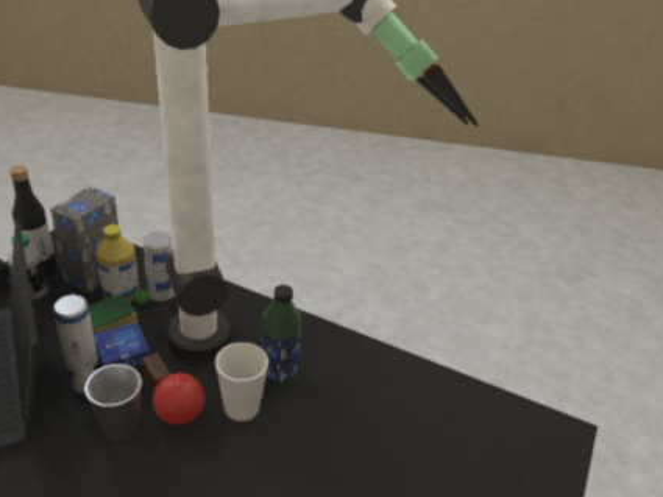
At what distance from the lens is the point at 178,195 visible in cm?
92.6

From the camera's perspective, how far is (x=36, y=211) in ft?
3.822

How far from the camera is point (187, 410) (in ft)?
3.147

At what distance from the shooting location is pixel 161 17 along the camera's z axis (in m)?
0.750

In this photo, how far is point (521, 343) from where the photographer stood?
255.0cm

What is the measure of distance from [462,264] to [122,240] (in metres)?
2.017

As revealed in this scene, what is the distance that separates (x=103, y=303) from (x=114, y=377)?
22.4 cm

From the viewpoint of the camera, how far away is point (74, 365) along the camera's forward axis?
1.039 metres

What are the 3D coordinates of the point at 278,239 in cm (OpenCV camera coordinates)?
(-24.6, -4.3, 296.0)

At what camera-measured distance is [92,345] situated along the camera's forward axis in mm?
1043

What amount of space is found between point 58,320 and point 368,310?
5.711 feet

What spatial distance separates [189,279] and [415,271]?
194.1 centimetres

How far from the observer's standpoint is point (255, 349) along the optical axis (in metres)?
1.002

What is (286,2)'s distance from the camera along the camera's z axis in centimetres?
90.5

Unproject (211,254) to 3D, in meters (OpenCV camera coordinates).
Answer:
(-0.191, 0.010, 1.014)

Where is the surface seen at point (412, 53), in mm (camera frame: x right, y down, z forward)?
(127, -310, 1048)
